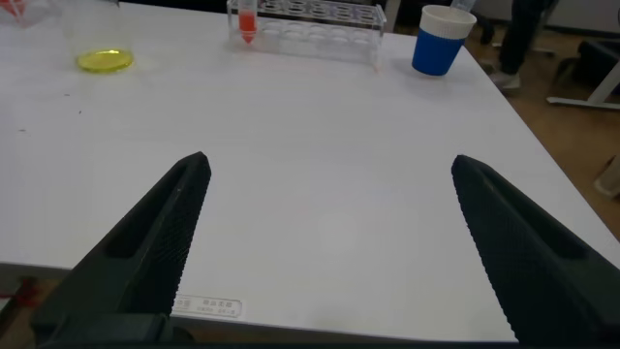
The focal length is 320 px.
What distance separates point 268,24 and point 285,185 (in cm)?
41.9

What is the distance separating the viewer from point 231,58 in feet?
1.61

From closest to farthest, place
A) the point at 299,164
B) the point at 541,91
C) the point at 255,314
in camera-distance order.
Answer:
the point at 255,314, the point at 299,164, the point at 541,91

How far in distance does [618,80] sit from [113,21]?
2559 millimetres

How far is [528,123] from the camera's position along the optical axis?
1.81 m

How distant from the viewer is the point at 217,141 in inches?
13.36

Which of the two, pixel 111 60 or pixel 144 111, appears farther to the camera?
pixel 111 60

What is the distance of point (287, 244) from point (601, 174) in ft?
5.98

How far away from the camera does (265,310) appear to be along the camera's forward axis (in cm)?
21.5

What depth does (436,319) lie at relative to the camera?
0.730 feet

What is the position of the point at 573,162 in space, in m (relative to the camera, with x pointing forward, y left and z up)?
(1.590, -1.363, 0.081)

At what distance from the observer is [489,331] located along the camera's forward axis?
22.0cm

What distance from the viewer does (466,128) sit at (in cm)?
40.7

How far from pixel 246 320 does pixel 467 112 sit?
0.40 meters

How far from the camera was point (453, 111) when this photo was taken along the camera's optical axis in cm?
43.5

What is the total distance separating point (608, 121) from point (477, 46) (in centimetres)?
113.7

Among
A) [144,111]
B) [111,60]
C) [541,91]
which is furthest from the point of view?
[541,91]

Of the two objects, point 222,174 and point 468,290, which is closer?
point 468,290

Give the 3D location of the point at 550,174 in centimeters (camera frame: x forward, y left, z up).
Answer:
(35.5, -27.8, 0.5)

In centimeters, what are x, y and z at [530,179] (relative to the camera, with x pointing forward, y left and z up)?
(34.5, -24.7, -0.2)

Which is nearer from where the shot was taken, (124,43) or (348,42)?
(124,43)

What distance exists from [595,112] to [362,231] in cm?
251.8

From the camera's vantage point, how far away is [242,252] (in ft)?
0.80
